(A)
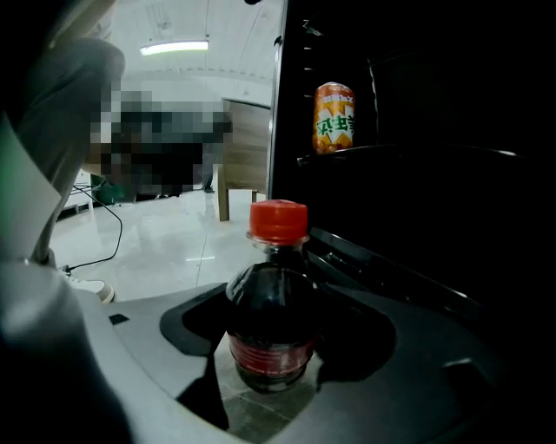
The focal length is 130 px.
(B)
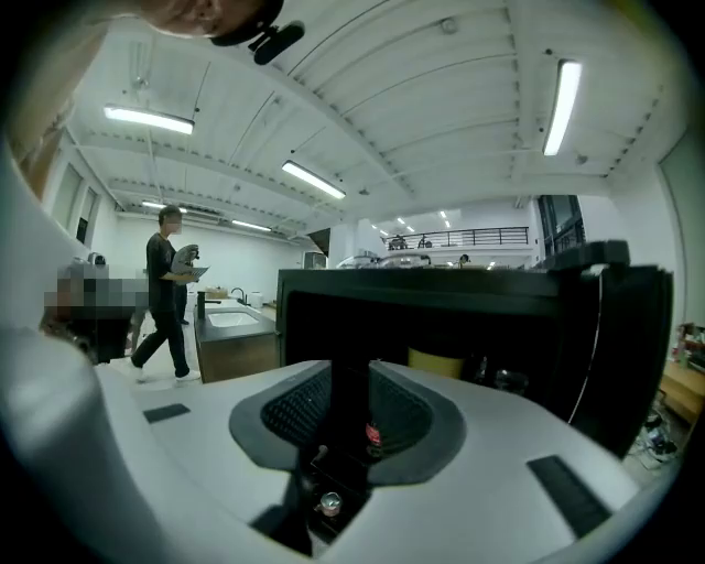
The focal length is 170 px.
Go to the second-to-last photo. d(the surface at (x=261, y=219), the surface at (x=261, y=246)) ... 1.9 centimetres
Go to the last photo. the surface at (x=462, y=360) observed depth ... 24.1 centimetres
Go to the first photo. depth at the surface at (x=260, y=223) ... 9.0 centimetres
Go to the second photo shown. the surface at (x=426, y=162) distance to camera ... 205.1 centimetres
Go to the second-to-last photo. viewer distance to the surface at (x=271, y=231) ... 8.8 centimetres
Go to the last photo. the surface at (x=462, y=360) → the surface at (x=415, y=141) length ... 249.7 centimetres
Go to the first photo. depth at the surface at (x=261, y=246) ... 9.2 centimetres
